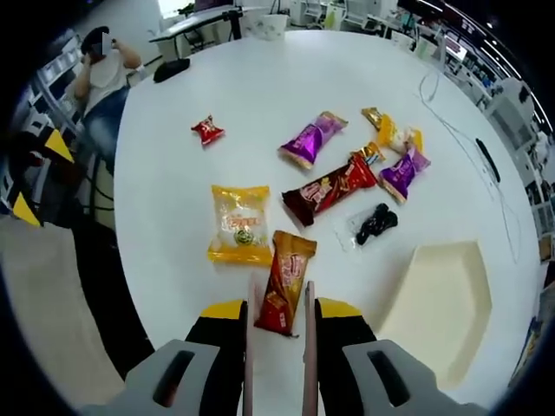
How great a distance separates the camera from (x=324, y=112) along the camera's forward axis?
19.7 cm

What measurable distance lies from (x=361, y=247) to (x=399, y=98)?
0.300m

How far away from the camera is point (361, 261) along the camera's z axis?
0.149m

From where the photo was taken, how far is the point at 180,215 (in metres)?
0.166

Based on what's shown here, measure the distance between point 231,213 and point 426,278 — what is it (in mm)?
200

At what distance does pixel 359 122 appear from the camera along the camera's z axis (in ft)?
0.675

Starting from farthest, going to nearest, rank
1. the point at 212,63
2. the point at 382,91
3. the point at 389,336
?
the point at 212,63
the point at 382,91
the point at 389,336

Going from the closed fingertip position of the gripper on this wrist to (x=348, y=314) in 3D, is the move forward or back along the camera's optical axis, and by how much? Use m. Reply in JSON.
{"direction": "back", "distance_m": 0.049}

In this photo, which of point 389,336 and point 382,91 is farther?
point 382,91

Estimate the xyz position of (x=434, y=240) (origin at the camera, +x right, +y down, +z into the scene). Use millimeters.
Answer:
(173, 29, 152)

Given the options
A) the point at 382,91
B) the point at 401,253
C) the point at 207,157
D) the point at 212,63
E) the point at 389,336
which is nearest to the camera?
the point at 389,336

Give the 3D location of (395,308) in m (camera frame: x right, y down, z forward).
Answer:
(0.107, 0.086, 0.129)

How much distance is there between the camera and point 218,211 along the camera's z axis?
0.153m

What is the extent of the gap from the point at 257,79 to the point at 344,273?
308 millimetres

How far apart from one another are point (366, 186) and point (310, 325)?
13.8 cm

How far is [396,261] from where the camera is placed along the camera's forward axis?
0.485ft

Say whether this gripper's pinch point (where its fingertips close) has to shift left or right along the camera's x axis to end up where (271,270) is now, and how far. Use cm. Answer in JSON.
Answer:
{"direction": "left", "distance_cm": 1.8}

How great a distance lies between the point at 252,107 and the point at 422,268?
279 mm

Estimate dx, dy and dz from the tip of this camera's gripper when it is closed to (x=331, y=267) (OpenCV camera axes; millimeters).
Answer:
(32, -10, 21)

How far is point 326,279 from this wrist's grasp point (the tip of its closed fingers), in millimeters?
33

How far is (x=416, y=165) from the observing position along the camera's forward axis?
0.162 m

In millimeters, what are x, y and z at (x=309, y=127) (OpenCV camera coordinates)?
(31, -95, 182)

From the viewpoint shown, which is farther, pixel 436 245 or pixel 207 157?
pixel 207 157

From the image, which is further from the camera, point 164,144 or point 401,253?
point 164,144

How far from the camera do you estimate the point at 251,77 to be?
9.73 inches

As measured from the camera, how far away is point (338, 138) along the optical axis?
0.194m

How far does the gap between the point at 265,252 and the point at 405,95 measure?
386mm
